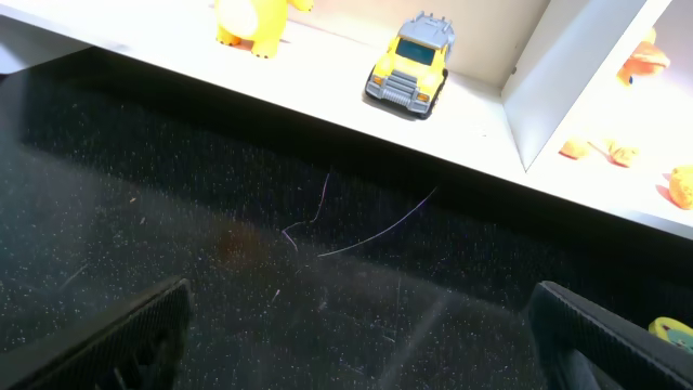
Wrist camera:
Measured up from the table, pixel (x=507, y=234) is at 0.0 centimetres.
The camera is 22.3 centimetres above the table.
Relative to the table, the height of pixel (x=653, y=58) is 18.1 centimetres.
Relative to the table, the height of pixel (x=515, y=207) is 0.0 centimetres.
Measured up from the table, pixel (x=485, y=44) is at 13.3 centimetres.
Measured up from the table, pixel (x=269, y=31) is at 11.5 centimetres.
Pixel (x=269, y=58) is 9.1 centimetres above the table.
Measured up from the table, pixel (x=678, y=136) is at 11.2 centimetres.
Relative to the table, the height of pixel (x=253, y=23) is 12.1 centimetres.
